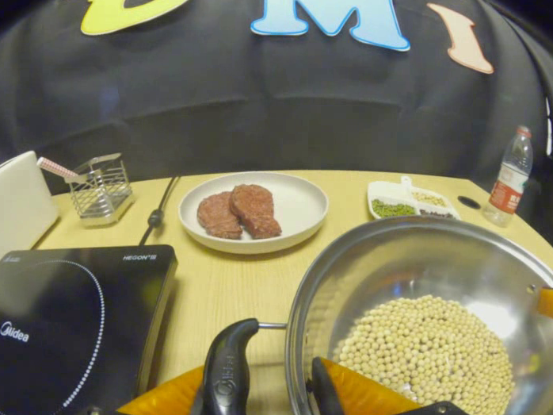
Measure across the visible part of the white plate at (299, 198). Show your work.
Real span ≈ 20.8 cm
Edge pixels: (179, 213), (326, 213)
Apparent span = 326 − 179 = 147 px
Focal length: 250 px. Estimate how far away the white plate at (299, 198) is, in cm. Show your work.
Distance = focal length × real span ÷ apparent span = 250 × 20.8 ÷ 147 = 35.4 cm
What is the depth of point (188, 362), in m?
0.186
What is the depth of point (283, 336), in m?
0.210
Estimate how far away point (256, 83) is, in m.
0.407
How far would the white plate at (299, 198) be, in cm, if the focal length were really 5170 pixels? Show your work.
Distance = focal length × real span ÷ apparent span = 5170 × 20.8 ÷ 147 = 731.5 cm
